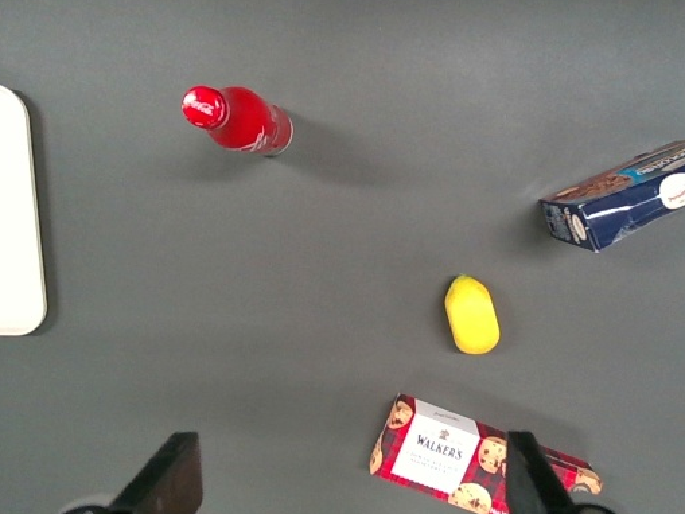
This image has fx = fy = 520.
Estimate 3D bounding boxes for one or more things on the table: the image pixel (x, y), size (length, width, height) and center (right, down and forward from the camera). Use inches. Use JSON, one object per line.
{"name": "red bottle", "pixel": [238, 119], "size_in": [1.9, 1.7, 7.3], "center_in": [-3.0, -4.4, 17.6]}
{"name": "yellow lemon", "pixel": [473, 320], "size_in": [2.9, 1.8, 2.1], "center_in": [5.1, 2.2, 20.6]}

